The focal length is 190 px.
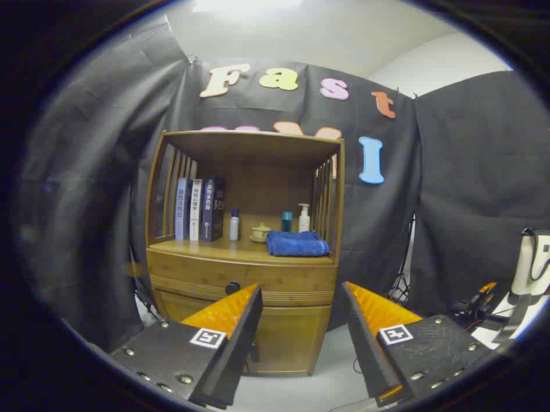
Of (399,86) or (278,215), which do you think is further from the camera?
(399,86)

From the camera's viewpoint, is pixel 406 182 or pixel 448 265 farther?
pixel 406 182

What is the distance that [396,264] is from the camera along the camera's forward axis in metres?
0.978

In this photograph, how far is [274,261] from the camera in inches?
18.47

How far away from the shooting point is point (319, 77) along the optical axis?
91.4 cm

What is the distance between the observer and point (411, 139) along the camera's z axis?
3.018 ft

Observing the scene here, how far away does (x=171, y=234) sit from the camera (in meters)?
0.619

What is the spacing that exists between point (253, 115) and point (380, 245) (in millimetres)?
1088

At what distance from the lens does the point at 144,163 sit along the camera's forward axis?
0.806 meters

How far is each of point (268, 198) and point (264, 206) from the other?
45 millimetres

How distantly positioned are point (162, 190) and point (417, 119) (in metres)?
1.696

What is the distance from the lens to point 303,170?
853mm

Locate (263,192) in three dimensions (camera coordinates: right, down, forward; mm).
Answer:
(-54, -71, 843)

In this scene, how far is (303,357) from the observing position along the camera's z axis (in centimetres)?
46.2

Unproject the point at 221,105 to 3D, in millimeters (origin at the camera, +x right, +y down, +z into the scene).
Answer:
(-320, -638, 891)

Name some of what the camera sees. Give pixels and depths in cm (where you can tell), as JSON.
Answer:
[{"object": "bright ceiling lamp", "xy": [248, 3]}, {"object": "wooden cabinet", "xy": [242, 276], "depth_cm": 45.0}]

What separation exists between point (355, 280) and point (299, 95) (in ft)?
4.168
